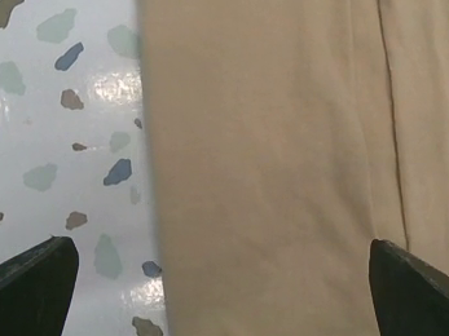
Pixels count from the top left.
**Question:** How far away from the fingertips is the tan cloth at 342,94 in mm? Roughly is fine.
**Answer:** 147 mm away.

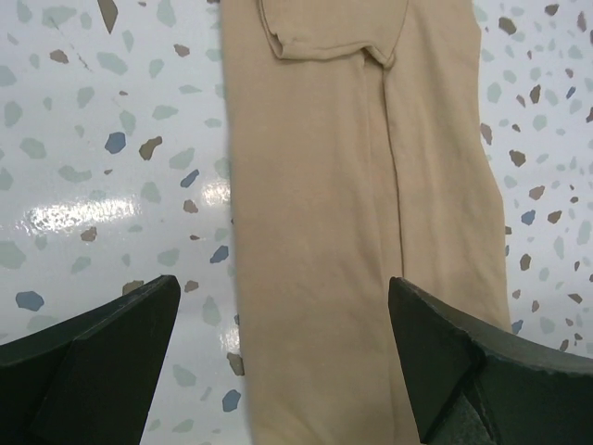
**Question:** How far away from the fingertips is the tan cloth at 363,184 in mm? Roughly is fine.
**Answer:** 160 mm away.

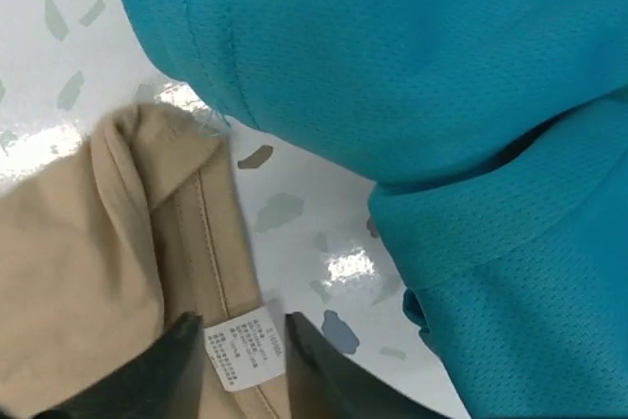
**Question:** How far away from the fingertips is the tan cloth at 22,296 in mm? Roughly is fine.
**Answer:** 103 mm away.

